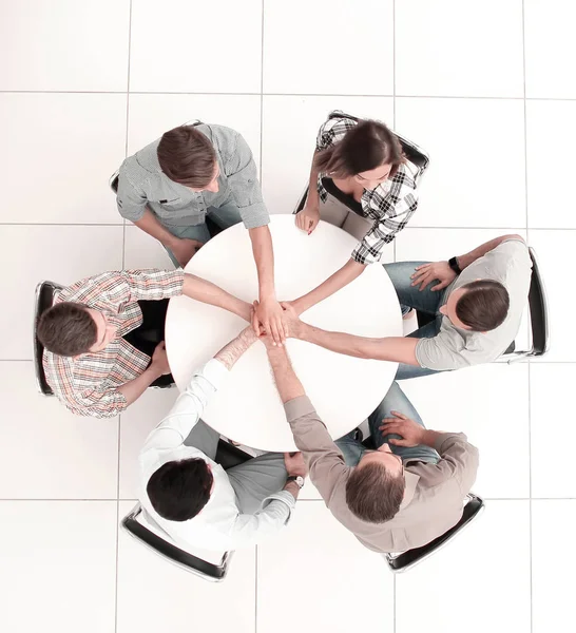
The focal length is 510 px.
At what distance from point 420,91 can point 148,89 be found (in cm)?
132

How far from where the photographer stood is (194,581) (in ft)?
7.54

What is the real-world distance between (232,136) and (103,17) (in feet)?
4.48

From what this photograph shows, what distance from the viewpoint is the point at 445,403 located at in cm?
240

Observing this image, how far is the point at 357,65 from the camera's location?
2.46 meters

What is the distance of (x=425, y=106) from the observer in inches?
97.4

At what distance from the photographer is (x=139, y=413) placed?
2354mm

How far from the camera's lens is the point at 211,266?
1.78m

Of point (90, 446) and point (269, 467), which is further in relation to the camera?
point (90, 446)

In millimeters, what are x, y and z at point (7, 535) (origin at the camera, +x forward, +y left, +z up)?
(2307, 1277, -998)

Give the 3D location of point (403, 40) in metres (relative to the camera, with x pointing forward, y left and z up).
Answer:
(2.47, -0.56, 1.35)

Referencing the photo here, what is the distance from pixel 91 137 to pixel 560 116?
229 centimetres

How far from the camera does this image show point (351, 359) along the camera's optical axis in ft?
5.68

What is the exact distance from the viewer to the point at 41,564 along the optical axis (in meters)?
2.30

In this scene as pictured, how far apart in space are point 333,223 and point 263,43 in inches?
43.9

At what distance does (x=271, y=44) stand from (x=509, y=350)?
5.87ft

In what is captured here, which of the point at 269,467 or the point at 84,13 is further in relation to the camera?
the point at 84,13

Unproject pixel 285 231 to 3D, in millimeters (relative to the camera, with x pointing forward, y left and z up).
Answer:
(1804, 9, 303)

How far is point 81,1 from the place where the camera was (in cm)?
244

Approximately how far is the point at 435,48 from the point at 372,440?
1.91 m
